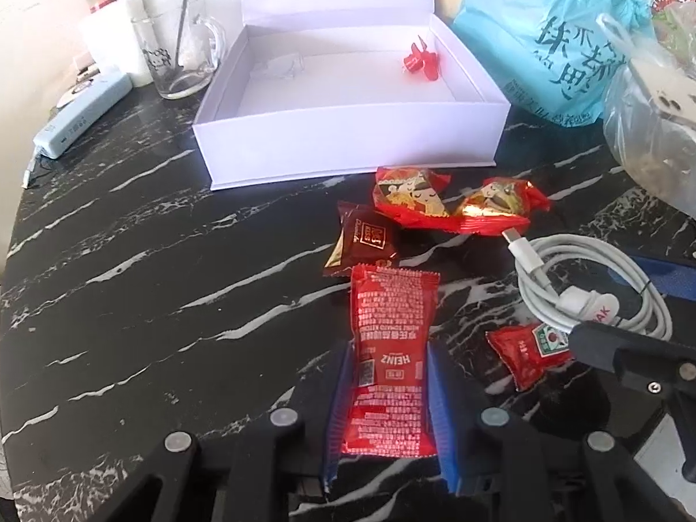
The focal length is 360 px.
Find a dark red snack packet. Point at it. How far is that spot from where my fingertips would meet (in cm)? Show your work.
Where the fingertips would meet: at (388, 346), depth ≈ 13.1 cm
Dark red snack packet: at (367, 238), depth ≈ 20.7 cm
Forward = object depth − fingertip depth = 20.7 − 13.1 = 7.6 cm
Right of the fingertips ≈ -1.3 cm
Down from the fingertips ≈ -4.4 cm
Distance = √(forward² + right² + down²) = √(7.6² + (-1.3)² + (-4.4)²) = 8.9 cm
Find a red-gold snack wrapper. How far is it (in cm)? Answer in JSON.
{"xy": [505, 201], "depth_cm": 21.0}
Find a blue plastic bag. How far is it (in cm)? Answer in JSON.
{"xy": [527, 17], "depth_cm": 23.9}
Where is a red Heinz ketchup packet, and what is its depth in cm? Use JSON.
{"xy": [393, 303], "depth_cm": 12.9}
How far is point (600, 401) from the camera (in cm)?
17.0
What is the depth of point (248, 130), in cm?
21.0
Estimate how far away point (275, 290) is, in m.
0.201
